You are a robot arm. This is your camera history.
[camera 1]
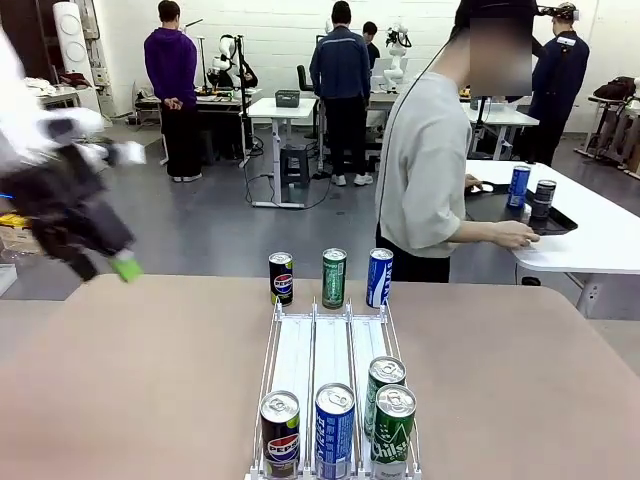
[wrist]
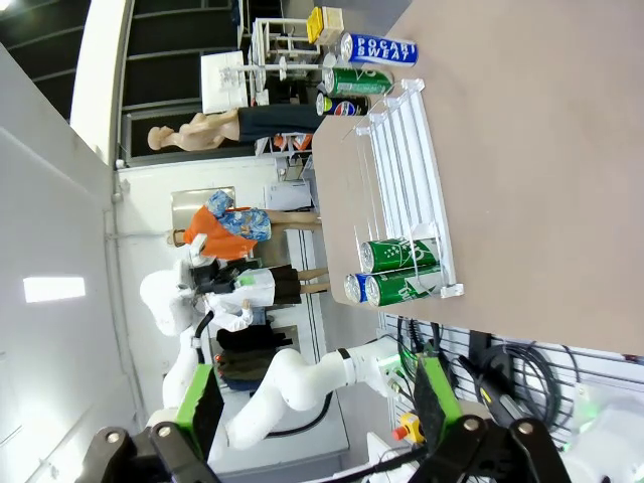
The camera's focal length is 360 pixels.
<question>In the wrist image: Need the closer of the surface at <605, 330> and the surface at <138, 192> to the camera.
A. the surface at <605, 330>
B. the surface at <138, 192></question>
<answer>A</answer>
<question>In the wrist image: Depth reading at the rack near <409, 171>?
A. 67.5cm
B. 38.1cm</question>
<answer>A</answer>
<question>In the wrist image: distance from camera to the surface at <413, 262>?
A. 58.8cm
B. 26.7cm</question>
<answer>A</answer>
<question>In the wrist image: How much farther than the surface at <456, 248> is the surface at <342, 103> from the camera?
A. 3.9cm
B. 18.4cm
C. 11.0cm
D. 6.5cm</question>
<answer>B</answer>
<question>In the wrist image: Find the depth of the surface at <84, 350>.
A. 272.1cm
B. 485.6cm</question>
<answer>A</answer>
